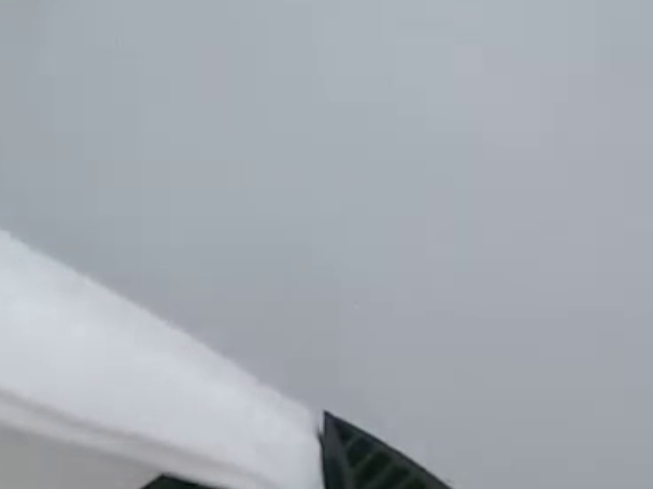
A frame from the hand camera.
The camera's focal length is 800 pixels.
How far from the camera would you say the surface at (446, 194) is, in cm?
25.8 centimeters.
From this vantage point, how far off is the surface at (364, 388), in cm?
29.8 centimeters.
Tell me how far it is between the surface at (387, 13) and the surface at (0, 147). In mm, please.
154 millimeters.
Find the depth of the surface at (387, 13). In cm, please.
24.0 centimeters.
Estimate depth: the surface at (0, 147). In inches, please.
11.9 inches.
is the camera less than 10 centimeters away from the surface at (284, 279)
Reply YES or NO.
NO.
